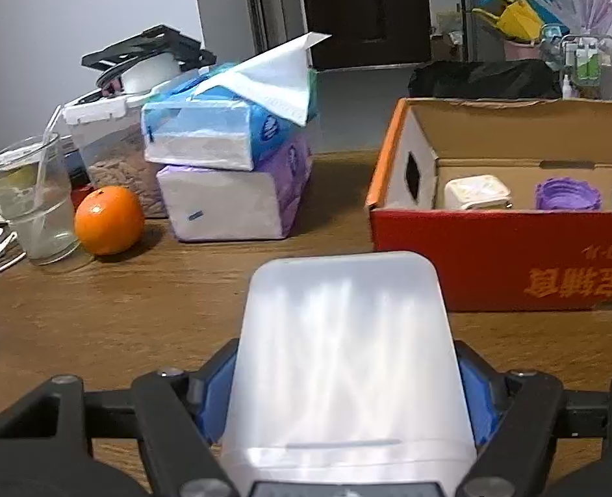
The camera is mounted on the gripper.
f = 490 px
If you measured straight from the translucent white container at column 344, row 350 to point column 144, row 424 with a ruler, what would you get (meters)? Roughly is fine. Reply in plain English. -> The translucent white container at column 344, row 350 and point column 144, row 424 are 0.06 m apart.
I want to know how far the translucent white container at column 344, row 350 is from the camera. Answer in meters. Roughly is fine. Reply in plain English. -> From the lens, the translucent white container at column 344, row 350 is about 0.13 m away.
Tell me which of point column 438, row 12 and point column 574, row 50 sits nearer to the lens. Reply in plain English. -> Of point column 438, row 12 and point column 574, row 50, the lower depth value goes to point column 574, row 50.
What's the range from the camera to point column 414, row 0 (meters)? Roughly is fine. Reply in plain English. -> The z-distance from the camera to point column 414, row 0 is 3.98 m.
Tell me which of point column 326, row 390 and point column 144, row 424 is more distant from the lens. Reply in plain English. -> Measured from the camera, the farther of point column 326, row 390 and point column 144, row 424 is point column 326, row 390.
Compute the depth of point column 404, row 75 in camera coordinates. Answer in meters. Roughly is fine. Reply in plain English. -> Seen from the camera, point column 404, row 75 lies at a depth of 4.00 m.
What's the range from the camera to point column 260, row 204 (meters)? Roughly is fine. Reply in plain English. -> The distance between the lens and point column 260, row 204 is 0.38 m.
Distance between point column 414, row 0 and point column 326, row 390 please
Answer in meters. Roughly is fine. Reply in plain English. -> Going straight from point column 414, row 0 to point column 326, row 390 covers 4.60 m.
